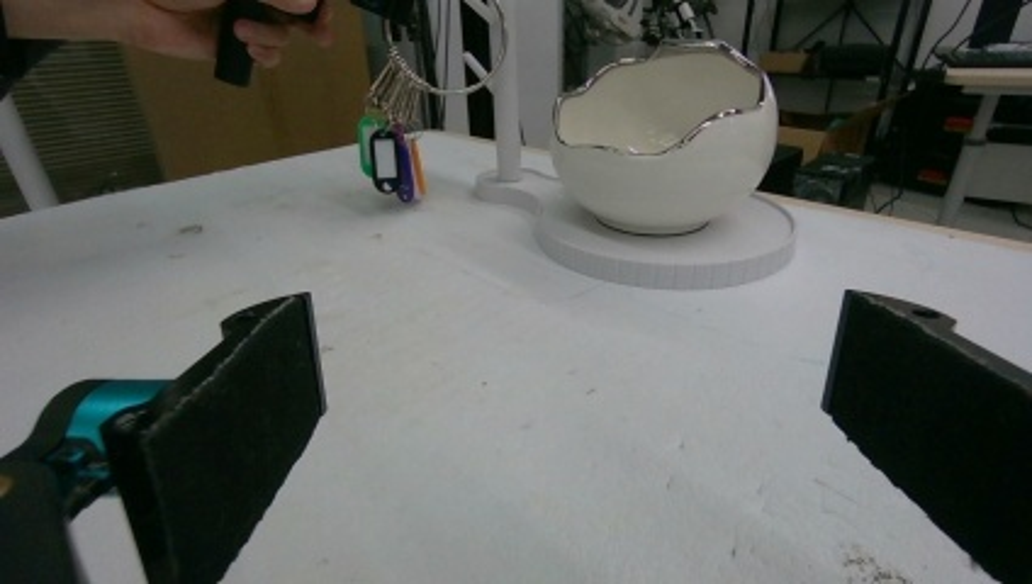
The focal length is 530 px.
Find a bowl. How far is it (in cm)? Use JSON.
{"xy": [690, 108], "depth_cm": 35.0}
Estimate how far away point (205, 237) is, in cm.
39.9
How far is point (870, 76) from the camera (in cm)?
255.8
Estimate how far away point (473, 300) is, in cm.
29.0
